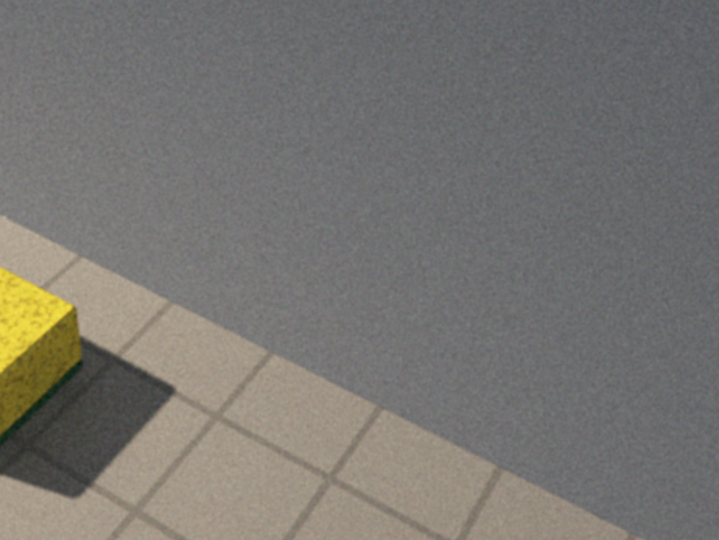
distance camera the spot at (333, 103) -> 201 cm
How far away from the viewer does the spot at (679, 109) sit? -> 211 cm
Which one is more distant from the lens: the spot at (374, 279) or the spot at (14, 424)? -> the spot at (374, 279)
